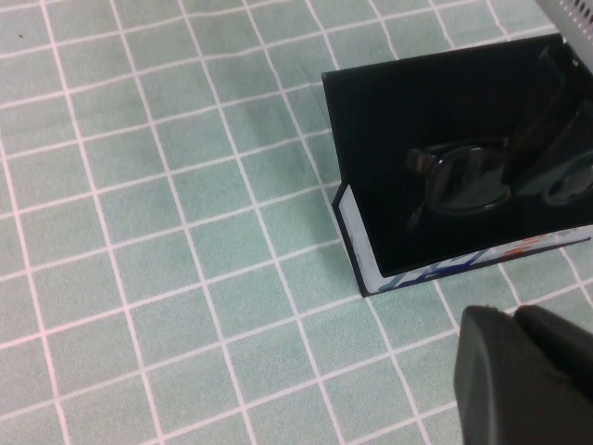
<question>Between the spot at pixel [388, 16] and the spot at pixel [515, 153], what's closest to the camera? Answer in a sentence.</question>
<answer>Of the spot at pixel [515, 153] and the spot at pixel [388, 16], the one nearer the lens is the spot at pixel [515, 153].</answer>
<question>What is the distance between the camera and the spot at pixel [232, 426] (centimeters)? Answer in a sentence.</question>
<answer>The spot at pixel [232, 426] is at a depth of 32.5 cm.</answer>
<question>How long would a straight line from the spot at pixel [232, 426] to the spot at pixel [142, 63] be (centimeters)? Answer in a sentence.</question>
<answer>The vector from the spot at pixel [232, 426] to the spot at pixel [142, 63] has a length of 26.0 cm.</answer>
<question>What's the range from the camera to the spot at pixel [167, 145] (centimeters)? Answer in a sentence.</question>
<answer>The spot at pixel [167, 145] lies at roughly 38.7 cm from the camera.</answer>
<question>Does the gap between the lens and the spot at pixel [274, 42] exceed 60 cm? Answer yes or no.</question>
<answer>No</answer>
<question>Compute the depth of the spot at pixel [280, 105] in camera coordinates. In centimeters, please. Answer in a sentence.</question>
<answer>In this image, the depth of the spot at pixel [280, 105] is roughly 40.8 cm.</answer>
